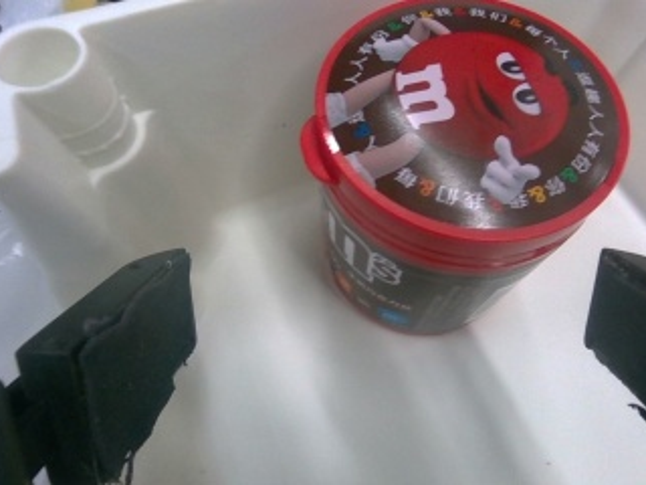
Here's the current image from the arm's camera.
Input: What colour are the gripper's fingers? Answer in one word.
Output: Black
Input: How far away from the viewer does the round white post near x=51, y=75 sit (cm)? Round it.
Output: 9 cm
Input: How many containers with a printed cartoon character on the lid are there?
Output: There is one container with a cartoon character on its lid.
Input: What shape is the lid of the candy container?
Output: The lid is round.
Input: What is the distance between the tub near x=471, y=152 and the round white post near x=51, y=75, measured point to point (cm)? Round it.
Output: 8 cm
